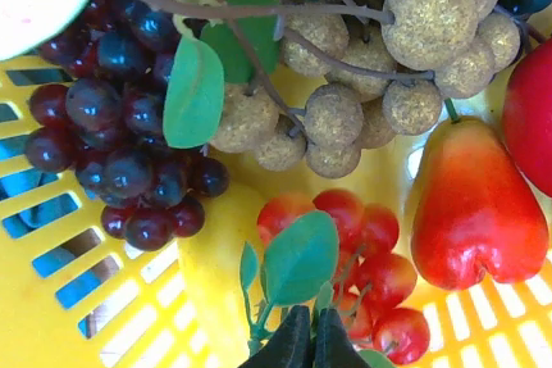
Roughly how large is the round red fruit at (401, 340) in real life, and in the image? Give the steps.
Actual span ≈ 2.5 cm
Endpoints: (401, 308), (401, 364)
Span in the image = 364 − 308 = 56 px
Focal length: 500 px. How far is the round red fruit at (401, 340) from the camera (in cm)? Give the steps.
Depth = focal length × actual span ÷ span in the image = 500 × 2.5 ÷ 56 = 22.3 cm
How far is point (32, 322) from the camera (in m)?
0.181
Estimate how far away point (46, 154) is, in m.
0.183
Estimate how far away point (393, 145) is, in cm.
25.8
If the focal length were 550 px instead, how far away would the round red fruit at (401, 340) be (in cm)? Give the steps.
Depth = focal length × actual span ÷ span in the image = 550 × 2.5 ÷ 56 = 24.6 cm
